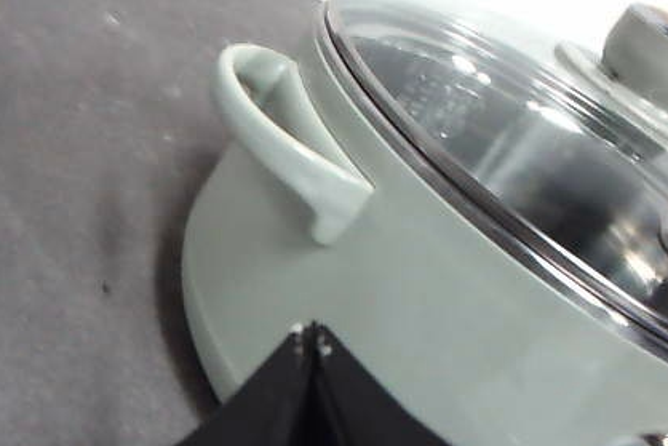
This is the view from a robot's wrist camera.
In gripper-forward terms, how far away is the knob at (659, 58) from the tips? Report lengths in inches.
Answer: 5.4 in
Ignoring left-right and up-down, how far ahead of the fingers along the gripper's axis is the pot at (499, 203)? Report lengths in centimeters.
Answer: 6.2 cm
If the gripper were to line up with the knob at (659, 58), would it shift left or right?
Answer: right
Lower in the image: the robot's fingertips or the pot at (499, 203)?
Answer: the robot's fingertips
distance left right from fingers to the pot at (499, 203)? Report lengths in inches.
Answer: right 1.9 in
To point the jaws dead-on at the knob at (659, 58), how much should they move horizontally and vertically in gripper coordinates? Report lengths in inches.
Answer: right 4.7 in, up 1.2 in
